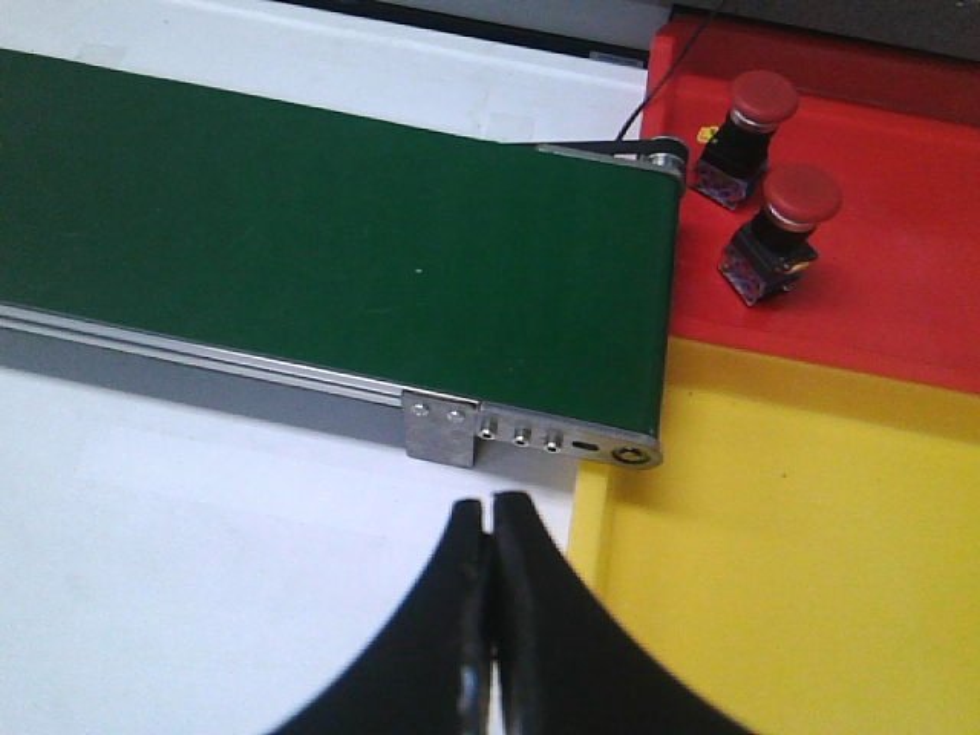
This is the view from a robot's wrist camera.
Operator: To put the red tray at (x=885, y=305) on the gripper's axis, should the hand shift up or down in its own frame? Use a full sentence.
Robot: For pointing at the red tray at (x=885, y=305), the required vertical shift in the tool frame is down.
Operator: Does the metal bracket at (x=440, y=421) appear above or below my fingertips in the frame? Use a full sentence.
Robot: The metal bracket at (x=440, y=421) appears above the fingertips in the frame.
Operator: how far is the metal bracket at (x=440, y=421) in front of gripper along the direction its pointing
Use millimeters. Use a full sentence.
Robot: The metal bracket at (x=440, y=421) lies ahead of the gripper tips, along the gripper axis, by 204 mm.
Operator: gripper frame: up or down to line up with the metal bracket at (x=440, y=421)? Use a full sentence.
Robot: In the end effector's frame, the vertical direction toward the metal bracket at (x=440, y=421) is down.
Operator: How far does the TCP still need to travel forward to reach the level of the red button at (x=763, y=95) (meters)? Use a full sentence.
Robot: Along the tool axis, the red button at (x=763, y=95) sits beyond the tool tip by 0.337 m.
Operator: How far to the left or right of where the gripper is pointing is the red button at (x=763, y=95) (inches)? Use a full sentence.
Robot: The left/right displacement of the red button at (x=763, y=95) relative to the tool tip is 5.7 in to the right.
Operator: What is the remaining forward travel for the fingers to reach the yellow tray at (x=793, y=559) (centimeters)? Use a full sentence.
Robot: Only counting the approach direction, the yellow tray at (x=793, y=559) is forward of the fingertip plane by 20.6 cm.
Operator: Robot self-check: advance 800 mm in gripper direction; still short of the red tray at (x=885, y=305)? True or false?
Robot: False
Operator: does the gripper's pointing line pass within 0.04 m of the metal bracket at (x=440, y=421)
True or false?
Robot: False
